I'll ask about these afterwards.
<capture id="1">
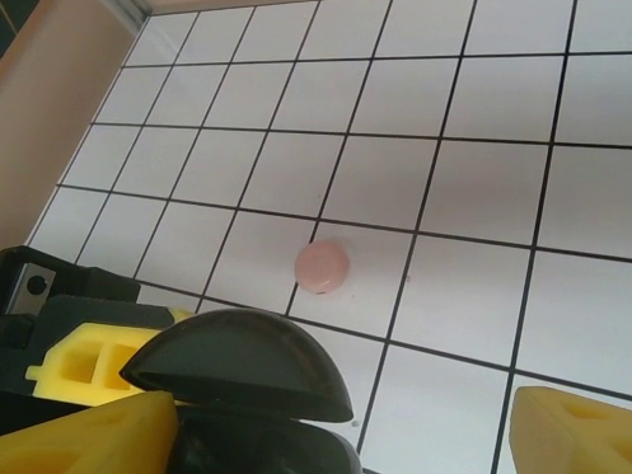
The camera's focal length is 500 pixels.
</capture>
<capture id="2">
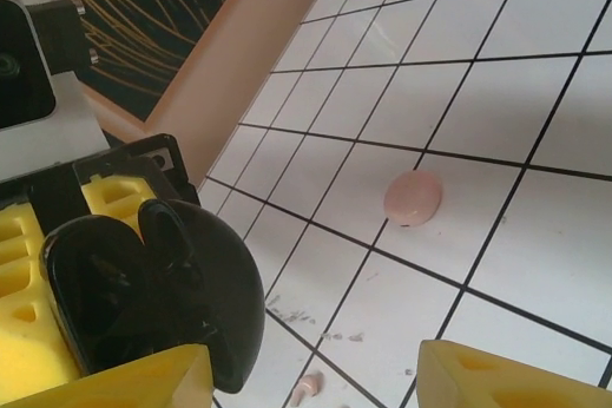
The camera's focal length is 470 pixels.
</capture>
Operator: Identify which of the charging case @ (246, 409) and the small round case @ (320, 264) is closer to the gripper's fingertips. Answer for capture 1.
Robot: The charging case.
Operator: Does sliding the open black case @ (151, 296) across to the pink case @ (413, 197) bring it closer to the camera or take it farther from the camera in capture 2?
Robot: Farther.
